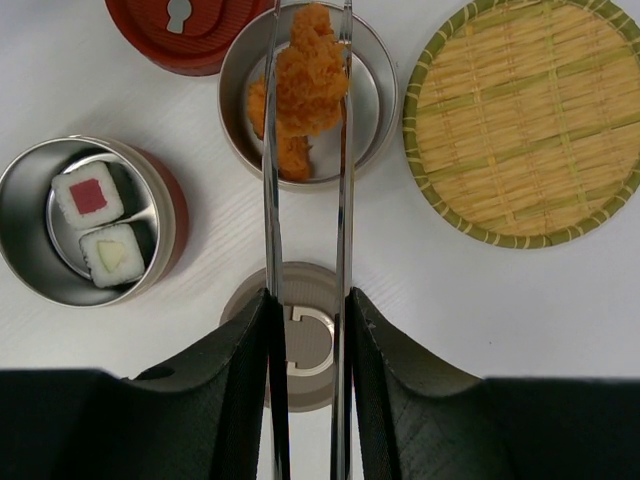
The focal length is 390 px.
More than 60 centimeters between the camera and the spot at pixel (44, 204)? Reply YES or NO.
NO

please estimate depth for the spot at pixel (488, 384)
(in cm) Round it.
Estimated at 3 centimeters.

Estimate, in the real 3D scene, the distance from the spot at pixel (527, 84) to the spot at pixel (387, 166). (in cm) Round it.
About 11 centimeters apart.

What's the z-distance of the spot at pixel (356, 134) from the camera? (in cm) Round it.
The depth is 28 centimeters.

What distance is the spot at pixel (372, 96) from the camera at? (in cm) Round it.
I'd estimate 28 centimeters.

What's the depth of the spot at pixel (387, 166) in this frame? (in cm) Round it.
The depth is 29 centimeters.

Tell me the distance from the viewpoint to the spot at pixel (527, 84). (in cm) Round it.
28 centimeters.

